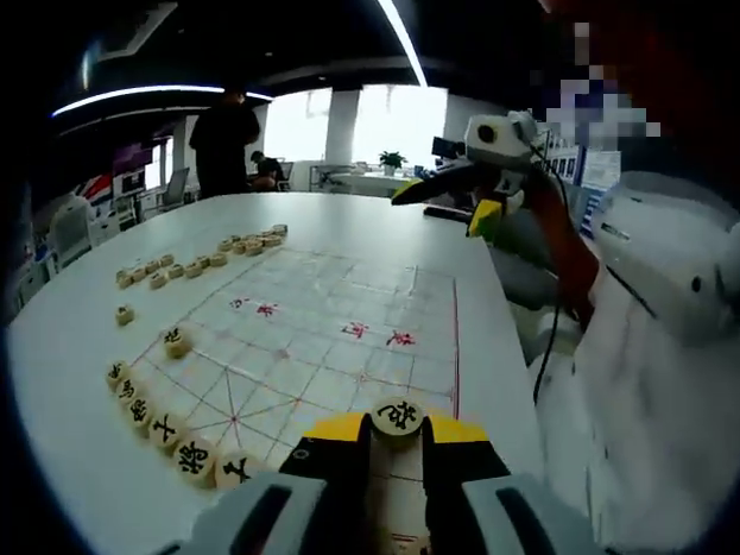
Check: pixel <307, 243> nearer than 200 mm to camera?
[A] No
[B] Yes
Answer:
[A]
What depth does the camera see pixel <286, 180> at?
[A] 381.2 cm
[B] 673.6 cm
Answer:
[A]
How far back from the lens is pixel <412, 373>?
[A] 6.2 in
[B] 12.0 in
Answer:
[A]
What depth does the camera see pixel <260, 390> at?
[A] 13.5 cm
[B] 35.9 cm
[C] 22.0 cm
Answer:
[A]
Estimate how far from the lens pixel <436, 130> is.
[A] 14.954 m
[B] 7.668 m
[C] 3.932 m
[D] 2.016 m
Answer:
[C]
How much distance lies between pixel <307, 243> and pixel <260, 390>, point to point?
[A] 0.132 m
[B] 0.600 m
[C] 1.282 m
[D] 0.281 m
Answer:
[D]
